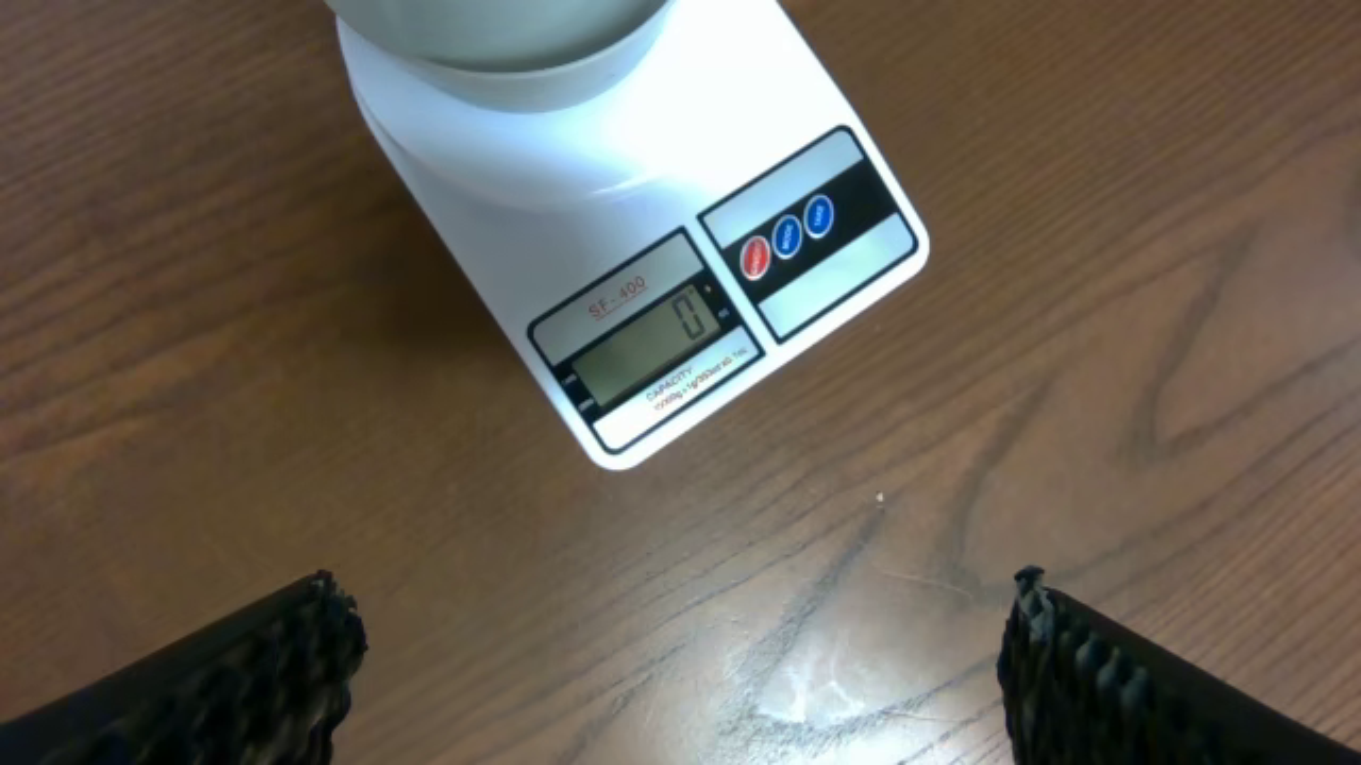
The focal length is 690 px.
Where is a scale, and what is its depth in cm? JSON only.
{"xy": [677, 224], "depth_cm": 24.8}
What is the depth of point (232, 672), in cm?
7.4
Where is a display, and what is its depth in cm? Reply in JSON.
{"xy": [677, 321], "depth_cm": 24.8}
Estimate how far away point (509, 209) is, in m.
0.241
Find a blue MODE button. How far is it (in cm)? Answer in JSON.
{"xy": [819, 213], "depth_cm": 25.5}
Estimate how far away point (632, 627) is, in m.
0.255
